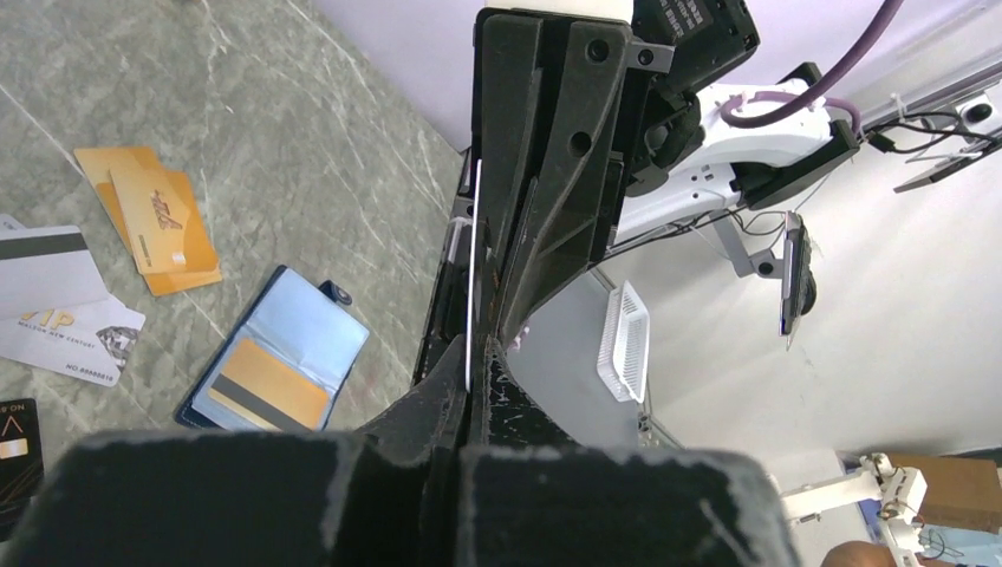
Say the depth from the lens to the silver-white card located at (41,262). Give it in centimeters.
It's about 31.4 centimeters away.
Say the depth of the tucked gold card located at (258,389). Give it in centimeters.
It's about 38.3 centimeters away.
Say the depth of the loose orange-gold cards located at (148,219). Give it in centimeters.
It's about 37.4 centimeters away.
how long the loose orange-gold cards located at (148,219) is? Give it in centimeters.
12.0 centimeters end to end.
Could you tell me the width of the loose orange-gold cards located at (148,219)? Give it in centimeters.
I'd put it at 6.5 centimeters.
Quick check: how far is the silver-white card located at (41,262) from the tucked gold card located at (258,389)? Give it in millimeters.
Best guess: 154 millimeters.
